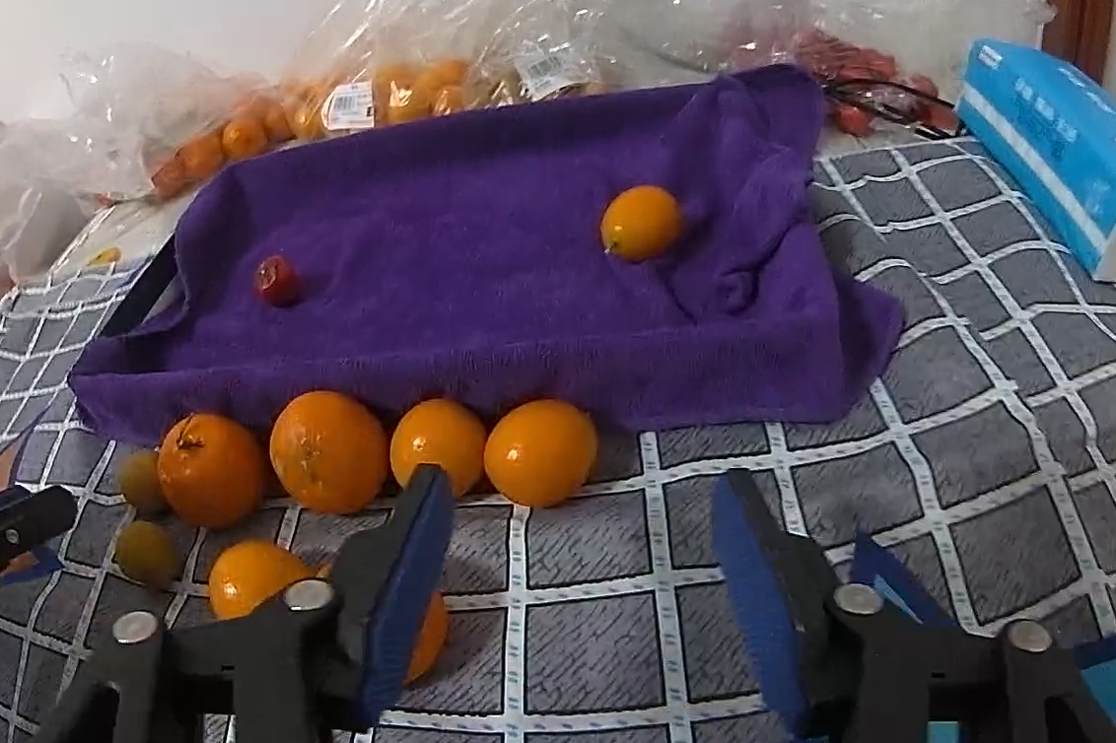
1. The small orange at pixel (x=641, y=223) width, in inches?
1.4 inches
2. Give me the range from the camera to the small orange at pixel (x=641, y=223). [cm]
24.7 centimeters
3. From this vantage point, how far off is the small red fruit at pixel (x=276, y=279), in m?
0.270 meters
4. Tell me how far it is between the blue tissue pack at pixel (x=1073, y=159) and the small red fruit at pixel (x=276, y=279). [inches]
15.4 inches
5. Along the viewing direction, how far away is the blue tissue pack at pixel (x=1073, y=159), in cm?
21.1 centimeters
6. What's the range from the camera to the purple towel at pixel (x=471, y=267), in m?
0.281 meters
